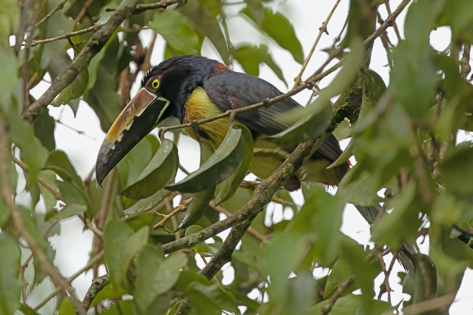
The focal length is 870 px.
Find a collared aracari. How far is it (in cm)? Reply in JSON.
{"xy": [211, 99], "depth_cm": 82.5}
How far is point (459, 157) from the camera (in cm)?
44.4
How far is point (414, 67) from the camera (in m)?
0.434
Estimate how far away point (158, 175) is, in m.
0.531
